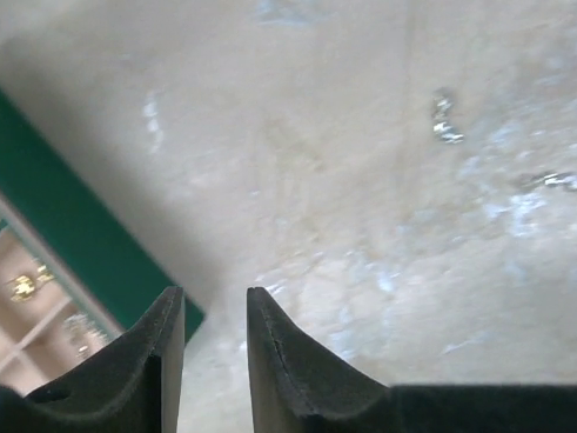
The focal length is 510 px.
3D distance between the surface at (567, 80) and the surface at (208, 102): 0.15 m
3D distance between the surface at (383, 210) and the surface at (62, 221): 0.15 m
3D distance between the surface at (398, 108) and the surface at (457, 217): 0.05 m
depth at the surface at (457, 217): 0.24 m
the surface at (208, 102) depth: 0.24 m
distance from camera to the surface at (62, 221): 0.22 m
